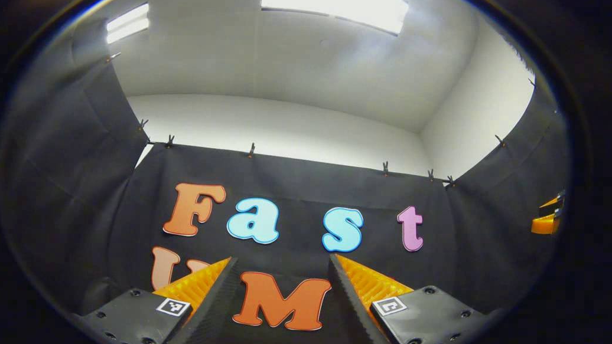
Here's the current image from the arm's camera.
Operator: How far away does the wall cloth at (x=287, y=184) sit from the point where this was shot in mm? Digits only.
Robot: 809
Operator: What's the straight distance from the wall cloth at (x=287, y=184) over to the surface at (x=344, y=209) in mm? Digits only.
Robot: 273
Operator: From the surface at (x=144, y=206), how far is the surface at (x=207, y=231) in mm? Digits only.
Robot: 394
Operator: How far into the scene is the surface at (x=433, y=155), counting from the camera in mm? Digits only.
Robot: 1784
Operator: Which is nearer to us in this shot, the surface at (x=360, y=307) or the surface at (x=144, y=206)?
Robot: surface at (x=360, y=307)
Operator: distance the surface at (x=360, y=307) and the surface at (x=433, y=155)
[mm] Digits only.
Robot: 2265
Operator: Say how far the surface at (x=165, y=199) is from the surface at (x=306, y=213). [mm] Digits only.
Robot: 644
